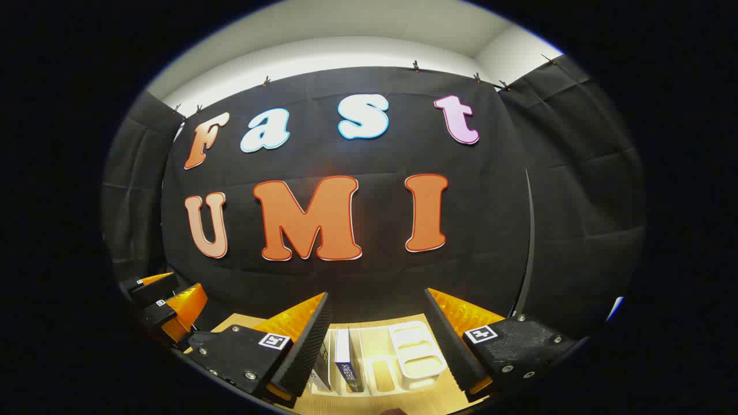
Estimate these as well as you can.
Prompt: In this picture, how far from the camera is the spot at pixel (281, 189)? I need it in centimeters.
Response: 55.3

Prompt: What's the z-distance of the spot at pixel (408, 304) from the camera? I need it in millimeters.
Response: 683

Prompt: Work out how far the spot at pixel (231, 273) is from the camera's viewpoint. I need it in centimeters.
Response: 56.7

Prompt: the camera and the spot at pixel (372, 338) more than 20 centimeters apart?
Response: yep

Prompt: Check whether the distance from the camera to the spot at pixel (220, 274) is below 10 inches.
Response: nope

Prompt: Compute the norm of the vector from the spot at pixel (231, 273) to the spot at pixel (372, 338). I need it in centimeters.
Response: 61.2

